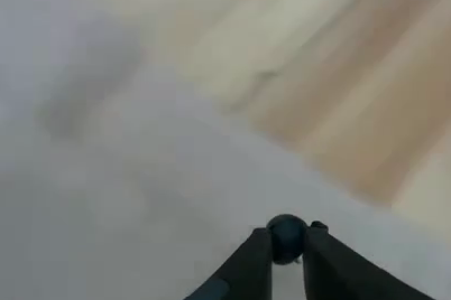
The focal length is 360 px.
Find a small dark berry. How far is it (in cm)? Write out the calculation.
Position in the image: (284, 240)
Endpoints: (285, 213), (293, 262)
Size in the image = sqrt((293 - 285)^2 + (262 - 213)^2) = 50 px
Physical size ≈ 1.4 cm
Distance from the camera = focal length * physical size / size in the image = 360 * 1.4 / 50 = 10.1 cm
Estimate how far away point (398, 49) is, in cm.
17.9
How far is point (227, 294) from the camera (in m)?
0.065
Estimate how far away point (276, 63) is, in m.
0.157
